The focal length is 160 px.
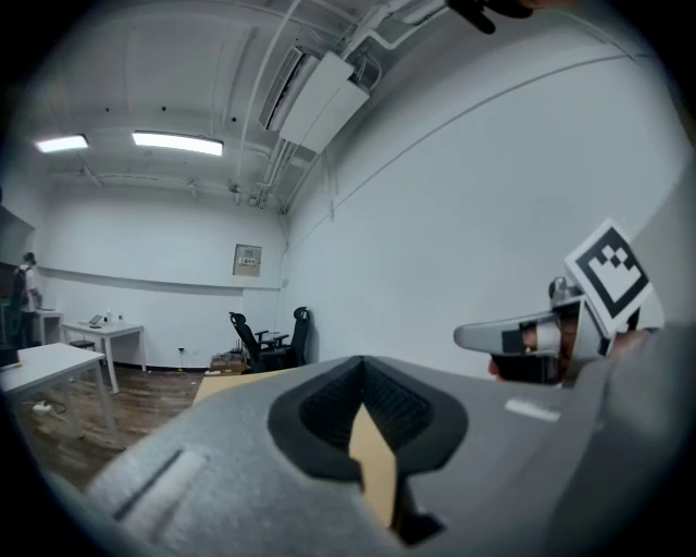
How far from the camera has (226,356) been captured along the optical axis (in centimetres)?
193.3

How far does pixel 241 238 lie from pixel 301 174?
4.784 ft

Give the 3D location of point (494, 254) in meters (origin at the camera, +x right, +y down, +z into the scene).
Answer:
(0.541, -0.086, 0.514)

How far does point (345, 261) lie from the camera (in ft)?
4.349

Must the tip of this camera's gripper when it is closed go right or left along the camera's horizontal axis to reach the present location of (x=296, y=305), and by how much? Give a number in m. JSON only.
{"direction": "left", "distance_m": 0.807}

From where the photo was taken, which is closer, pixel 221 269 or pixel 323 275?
pixel 323 275

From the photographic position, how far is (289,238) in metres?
2.765

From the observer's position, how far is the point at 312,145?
140.2 cm

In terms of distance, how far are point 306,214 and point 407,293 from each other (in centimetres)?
191.8

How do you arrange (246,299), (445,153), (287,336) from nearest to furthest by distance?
1. (445,153)
2. (287,336)
3. (246,299)

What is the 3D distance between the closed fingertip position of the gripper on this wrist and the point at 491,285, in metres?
0.661

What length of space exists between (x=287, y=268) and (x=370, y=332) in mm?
2127

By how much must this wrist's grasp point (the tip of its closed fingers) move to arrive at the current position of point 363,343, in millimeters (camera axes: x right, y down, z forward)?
(64, 405, 965)

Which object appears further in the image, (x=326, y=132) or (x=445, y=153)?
(x=326, y=132)

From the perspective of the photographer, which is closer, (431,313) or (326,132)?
(431,313)

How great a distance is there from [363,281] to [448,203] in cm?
69.6

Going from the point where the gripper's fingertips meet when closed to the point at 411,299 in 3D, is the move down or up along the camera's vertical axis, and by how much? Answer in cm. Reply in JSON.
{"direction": "down", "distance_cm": 6.7}

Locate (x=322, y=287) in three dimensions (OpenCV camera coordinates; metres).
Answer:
(-0.306, 0.113, 1.612)

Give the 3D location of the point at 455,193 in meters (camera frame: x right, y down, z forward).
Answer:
(0.472, -0.388, 0.643)

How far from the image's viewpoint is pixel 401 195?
0.900m

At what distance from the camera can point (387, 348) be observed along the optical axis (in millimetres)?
904

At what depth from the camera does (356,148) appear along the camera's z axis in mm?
1367

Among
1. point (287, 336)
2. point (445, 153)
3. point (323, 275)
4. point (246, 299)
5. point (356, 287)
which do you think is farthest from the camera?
point (246, 299)

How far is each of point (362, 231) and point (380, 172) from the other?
451mm

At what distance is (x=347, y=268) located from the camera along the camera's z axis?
1295mm

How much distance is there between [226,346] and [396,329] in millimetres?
2748

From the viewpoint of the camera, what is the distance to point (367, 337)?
3.456ft
